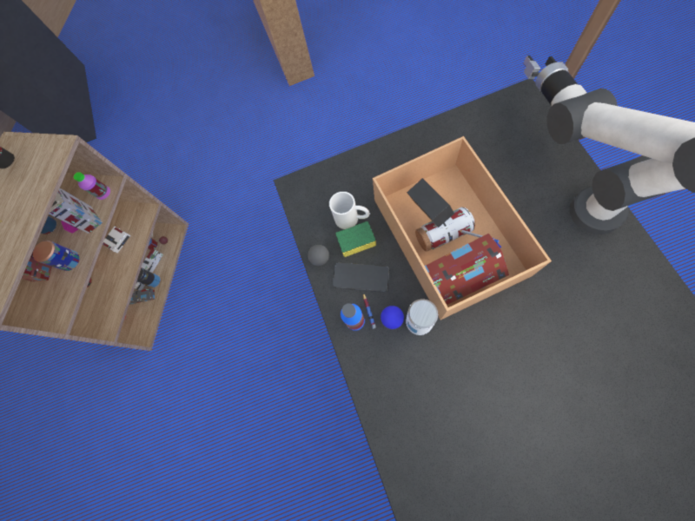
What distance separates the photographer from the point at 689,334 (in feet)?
2.785

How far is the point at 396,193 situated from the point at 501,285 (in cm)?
39.3

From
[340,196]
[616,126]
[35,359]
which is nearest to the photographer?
[616,126]

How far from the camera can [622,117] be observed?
2.440ft

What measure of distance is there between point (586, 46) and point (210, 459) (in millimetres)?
2334

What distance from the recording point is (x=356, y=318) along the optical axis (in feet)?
2.730

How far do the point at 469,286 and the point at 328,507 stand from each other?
3.427 feet

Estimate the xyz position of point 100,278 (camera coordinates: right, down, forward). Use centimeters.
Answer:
(-101.2, 7.3, 150.3)

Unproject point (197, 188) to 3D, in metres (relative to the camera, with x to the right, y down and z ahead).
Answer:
(-0.765, -0.366, 1.873)

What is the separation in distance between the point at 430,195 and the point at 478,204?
199mm

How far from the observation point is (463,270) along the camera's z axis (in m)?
0.818

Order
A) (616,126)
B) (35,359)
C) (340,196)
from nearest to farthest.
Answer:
(616,126) → (340,196) → (35,359)

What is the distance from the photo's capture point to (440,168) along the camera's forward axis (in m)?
1.042

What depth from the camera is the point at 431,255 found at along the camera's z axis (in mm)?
977

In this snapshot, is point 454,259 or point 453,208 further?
point 453,208

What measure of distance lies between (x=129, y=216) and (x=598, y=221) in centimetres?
170.8

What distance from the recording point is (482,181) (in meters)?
0.946

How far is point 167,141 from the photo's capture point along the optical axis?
199.3cm

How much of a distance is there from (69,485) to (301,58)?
218.5 cm

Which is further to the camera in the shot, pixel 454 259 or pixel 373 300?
pixel 373 300

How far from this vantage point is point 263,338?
5.207 ft

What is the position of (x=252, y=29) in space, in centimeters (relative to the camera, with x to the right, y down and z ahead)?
(-56.8, -137.7, 219.1)

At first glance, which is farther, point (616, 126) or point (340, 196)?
point (340, 196)
